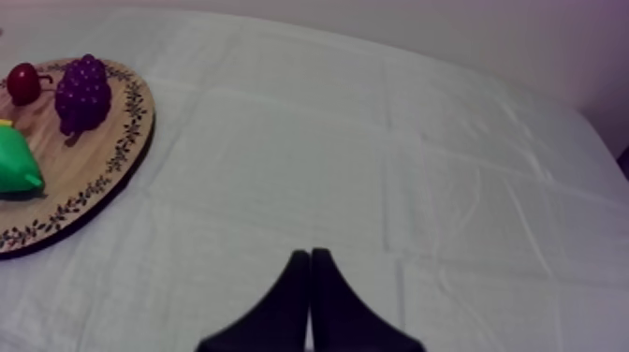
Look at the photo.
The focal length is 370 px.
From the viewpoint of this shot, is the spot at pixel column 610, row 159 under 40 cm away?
No.

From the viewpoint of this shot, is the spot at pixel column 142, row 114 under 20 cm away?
No.

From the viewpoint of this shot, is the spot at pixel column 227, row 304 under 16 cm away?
No.

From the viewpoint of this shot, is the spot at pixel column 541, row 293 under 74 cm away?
Yes.

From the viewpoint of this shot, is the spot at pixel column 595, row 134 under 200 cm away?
Yes.

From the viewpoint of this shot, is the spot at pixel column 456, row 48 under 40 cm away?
No.

